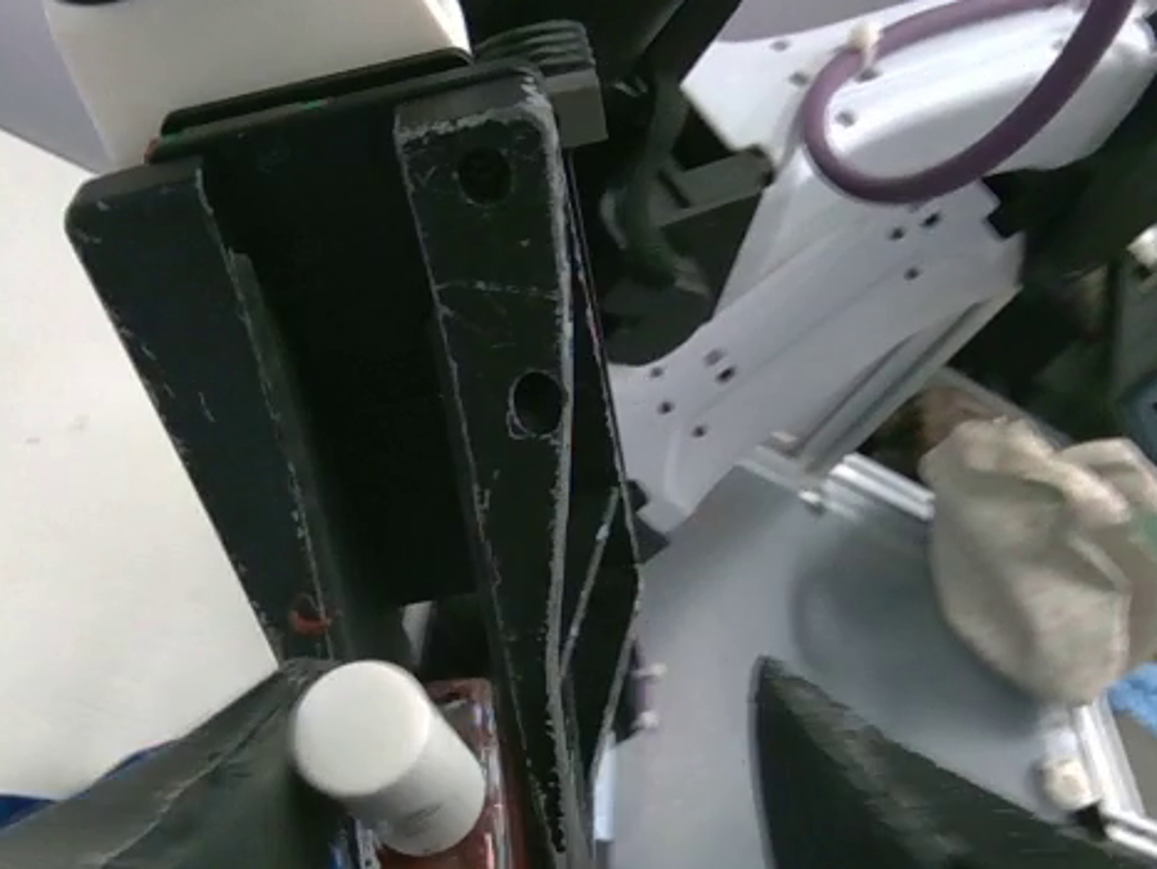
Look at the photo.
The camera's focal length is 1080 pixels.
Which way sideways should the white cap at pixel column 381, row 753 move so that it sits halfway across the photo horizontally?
Right.

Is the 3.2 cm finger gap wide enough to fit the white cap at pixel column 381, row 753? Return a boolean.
True

